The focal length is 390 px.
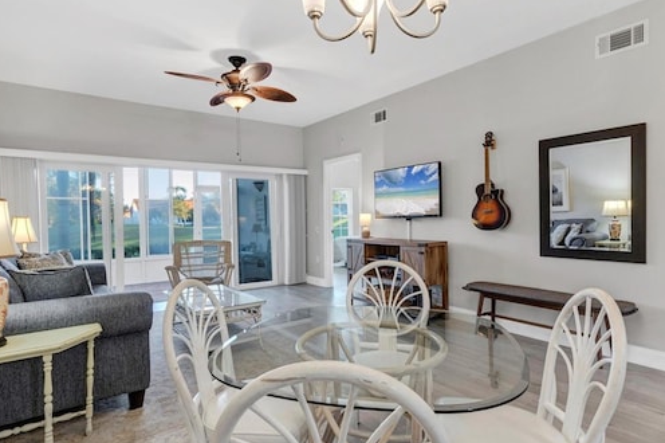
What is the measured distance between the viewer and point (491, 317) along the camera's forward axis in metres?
4.02

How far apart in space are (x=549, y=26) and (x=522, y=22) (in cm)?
30

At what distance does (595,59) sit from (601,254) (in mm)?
1673

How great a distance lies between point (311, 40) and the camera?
3.74 m

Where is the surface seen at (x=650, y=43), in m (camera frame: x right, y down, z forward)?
(2.50, -1.39, 3.12)

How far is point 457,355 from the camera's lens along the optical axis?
1862 mm

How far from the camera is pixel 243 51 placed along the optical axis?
3933mm

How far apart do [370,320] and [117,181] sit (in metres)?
4.75

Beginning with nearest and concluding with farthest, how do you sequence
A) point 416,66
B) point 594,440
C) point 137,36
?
point 594,440 < point 137,36 < point 416,66

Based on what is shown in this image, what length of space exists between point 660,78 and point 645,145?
0.51 metres

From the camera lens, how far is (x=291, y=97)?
408 cm

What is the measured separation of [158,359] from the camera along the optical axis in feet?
11.3

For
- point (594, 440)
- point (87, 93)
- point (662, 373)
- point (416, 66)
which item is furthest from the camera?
point (87, 93)

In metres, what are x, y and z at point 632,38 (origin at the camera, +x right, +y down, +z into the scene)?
(2.42, -1.48, 3.21)

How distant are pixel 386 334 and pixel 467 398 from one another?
0.79 meters

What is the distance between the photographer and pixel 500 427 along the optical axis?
143 cm

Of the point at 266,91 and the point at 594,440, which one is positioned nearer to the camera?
the point at 594,440

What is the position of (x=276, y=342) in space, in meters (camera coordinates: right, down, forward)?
(-0.30, 0.65, 2.06)

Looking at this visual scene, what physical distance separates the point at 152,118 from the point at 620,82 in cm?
567

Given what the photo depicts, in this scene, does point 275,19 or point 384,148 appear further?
point 384,148

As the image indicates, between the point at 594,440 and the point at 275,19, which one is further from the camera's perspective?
the point at 275,19

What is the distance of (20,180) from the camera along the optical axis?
4.80 meters

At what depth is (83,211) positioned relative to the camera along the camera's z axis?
5.46m
